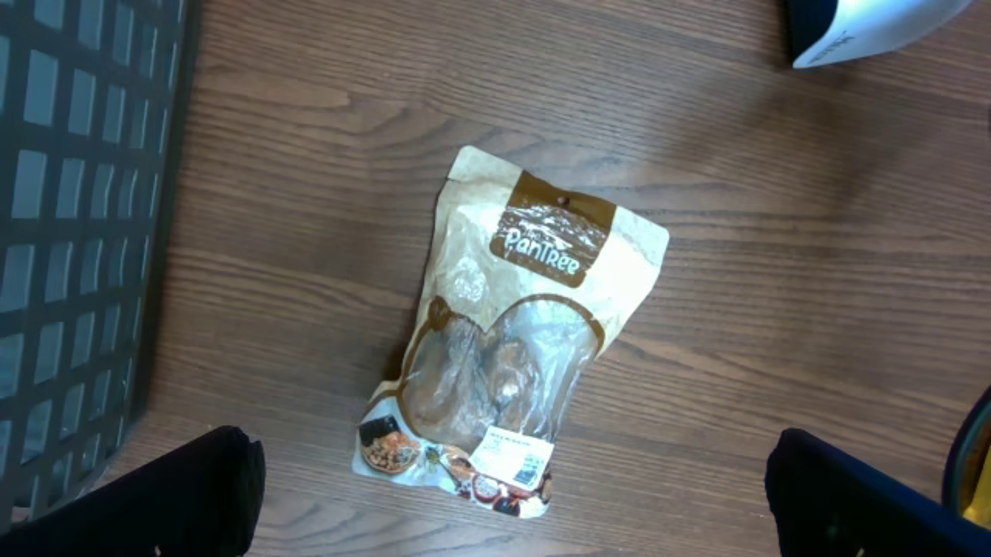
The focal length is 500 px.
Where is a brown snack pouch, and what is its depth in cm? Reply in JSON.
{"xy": [545, 256], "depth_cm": 33.3}
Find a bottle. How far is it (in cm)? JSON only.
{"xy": [844, 30], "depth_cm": 29.6}
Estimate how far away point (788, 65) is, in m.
0.352
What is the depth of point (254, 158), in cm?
33.1
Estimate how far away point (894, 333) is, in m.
0.379
